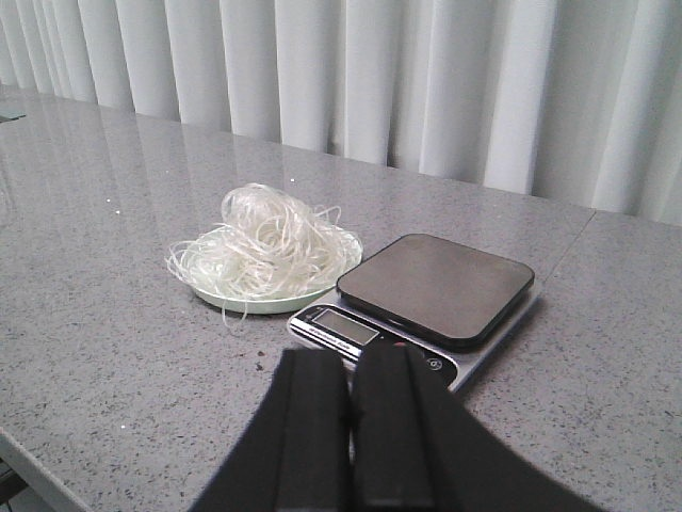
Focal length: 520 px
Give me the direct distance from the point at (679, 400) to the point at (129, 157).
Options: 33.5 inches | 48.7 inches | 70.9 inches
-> 33.5 inches
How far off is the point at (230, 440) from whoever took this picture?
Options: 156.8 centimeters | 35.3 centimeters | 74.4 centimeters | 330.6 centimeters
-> 35.3 centimeters
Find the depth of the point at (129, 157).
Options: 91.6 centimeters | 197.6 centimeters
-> 91.6 centimeters
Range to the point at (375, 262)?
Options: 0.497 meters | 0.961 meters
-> 0.497 meters
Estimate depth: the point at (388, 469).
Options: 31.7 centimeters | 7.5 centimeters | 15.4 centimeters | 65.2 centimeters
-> 7.5 centimeters
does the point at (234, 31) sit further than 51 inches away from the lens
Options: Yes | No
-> No
